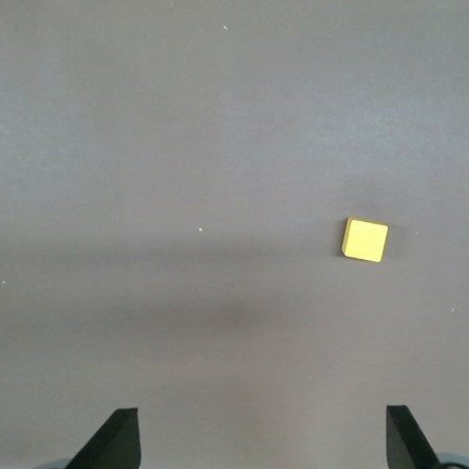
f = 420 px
The block lies roughly 42.2 cm from the fingertips.
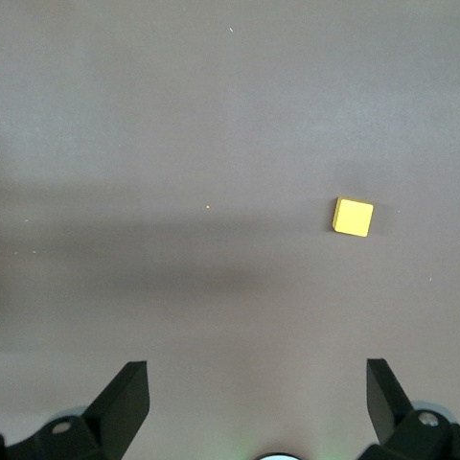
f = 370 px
The block lies roughly 42.4 cm from the fingertips.
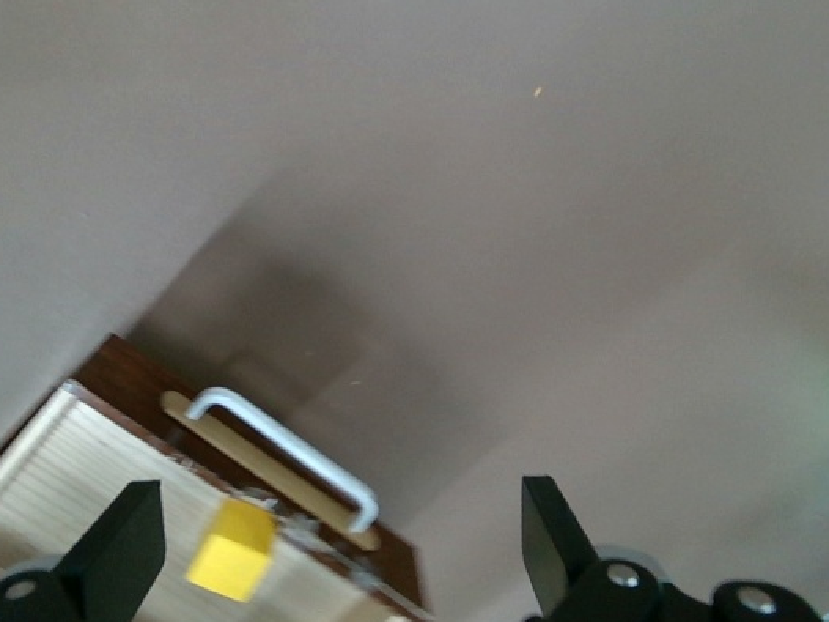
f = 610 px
The yellow block lies roughly 34.2 cm from the fingertips.
